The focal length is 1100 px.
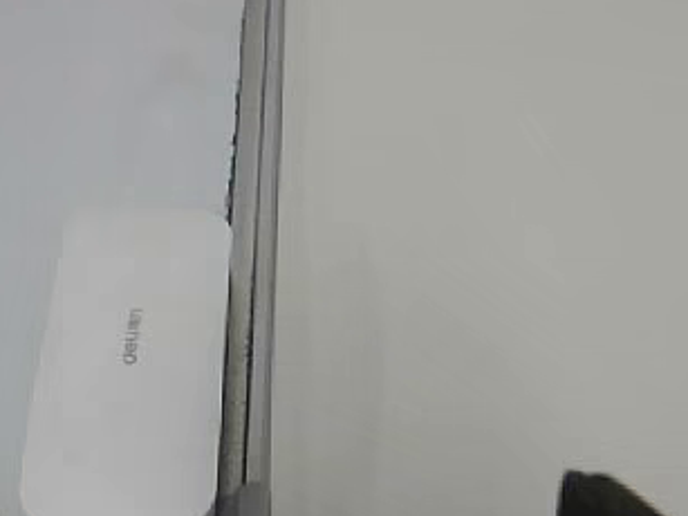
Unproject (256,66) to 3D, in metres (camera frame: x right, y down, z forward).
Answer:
(-0.039, -0.085, 0.493)

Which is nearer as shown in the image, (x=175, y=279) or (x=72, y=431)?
(x=72, y=431)

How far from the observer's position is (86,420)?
1.121 ft

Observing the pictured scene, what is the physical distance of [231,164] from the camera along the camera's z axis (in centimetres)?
45.2

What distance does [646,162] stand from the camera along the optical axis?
1.526ft

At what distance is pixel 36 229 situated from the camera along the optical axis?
42.7cm

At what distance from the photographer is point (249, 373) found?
1.250 ft

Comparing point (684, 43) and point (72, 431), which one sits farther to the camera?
point (684, 43)

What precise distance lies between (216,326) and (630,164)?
195 mm

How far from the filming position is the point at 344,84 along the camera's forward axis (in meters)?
0.493

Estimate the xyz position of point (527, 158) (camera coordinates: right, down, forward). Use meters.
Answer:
(0.076, -0.041, 0.464)

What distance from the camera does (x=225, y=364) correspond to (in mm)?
373

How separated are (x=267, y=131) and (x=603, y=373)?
172 mm

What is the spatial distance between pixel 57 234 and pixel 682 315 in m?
0.239

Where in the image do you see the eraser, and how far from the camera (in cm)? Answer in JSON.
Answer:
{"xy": [133, 378], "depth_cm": 35.4}

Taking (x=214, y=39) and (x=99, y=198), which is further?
(x=214, y=39)

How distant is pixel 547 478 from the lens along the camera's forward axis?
36.5 cm

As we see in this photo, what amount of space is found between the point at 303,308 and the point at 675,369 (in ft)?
0.441
